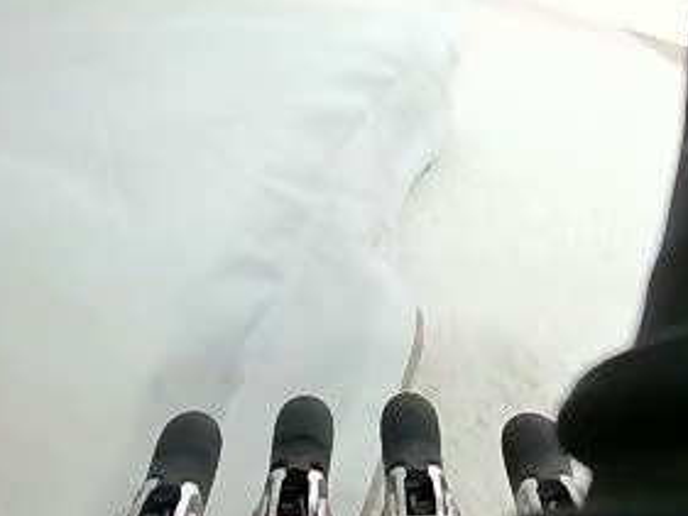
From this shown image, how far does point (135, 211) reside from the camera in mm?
248

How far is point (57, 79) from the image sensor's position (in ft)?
0.987

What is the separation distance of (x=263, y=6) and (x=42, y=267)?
27.0 cm

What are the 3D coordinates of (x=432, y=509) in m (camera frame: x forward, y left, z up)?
(0.101, -0.012, -0.033)

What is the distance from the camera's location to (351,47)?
425 mm

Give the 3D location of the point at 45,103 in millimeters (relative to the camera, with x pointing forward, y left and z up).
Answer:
(283, 111, 58)

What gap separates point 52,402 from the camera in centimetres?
19.1

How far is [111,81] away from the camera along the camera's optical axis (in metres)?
0.310

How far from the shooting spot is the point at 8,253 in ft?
0.709

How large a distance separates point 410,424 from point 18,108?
0.721ft

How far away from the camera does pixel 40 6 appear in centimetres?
35.2

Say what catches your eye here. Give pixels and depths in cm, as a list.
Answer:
- white duvet (69, 103): 28.7 cm

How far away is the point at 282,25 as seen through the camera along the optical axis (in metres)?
0.422
